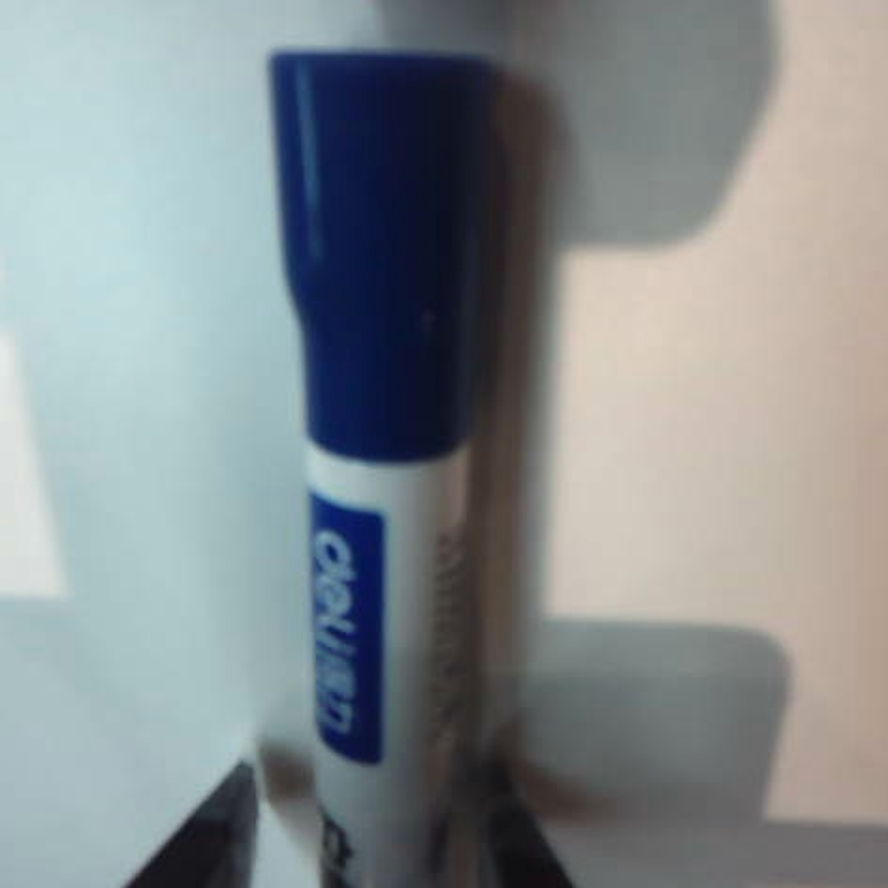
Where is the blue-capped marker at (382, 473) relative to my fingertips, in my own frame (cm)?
right: 0.3, up: 4.2 and back: 0.1
